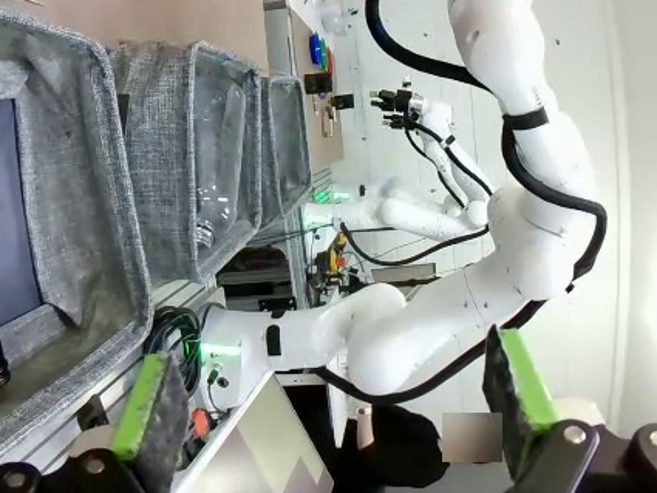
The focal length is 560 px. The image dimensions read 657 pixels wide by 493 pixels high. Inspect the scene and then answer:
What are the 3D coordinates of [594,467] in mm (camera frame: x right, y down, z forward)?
(48, 41, 88)

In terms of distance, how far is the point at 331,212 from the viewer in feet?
7.811

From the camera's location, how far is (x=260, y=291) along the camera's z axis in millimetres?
2415

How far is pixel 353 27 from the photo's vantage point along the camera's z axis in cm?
377.3

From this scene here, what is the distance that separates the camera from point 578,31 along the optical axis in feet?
11.335

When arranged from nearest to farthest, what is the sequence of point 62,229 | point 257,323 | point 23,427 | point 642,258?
1. point 23,427
2. point 62,229
3. point 257,323
4. point 642,258

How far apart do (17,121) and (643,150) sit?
3.670 meters

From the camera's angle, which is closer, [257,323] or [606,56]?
[257,323]

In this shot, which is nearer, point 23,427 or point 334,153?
point 23,427

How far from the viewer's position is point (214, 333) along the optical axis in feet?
3.398

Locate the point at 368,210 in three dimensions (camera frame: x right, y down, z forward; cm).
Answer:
(17.5, -15.3, 240.5)

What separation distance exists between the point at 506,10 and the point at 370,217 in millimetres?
1871

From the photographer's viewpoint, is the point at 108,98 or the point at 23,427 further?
the point at 108,98

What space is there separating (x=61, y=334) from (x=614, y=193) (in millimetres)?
4013

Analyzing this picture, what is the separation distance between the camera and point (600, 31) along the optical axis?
11.182 ft

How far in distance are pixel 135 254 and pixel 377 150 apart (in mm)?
3606

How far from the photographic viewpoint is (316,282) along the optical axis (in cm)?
237.6

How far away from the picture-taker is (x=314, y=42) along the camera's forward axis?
7.573ft

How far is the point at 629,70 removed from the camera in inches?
126.38

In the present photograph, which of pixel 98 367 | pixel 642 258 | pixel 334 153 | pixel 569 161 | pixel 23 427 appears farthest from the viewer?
pixel 642 258

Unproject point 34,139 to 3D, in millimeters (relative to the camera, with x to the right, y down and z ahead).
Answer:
(-224, -79, 378)

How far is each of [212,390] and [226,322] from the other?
136mm

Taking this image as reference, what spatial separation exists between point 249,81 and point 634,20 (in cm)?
326.5
